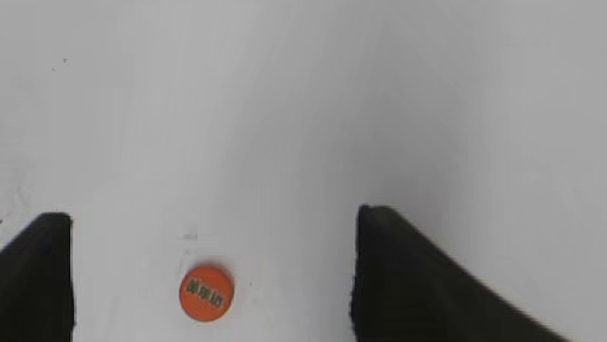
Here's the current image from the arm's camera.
Input: Which way and how far, horizontally and vertically, to line the fingers up with the orange cap at (206, 293)? (Unit: centimeters)
Output: Left 0.2cm and down 14.8cm.
Input: What's the depth to the orange cap at (206, 293)? (Unit: centimeters)
Output: 34.0cm.
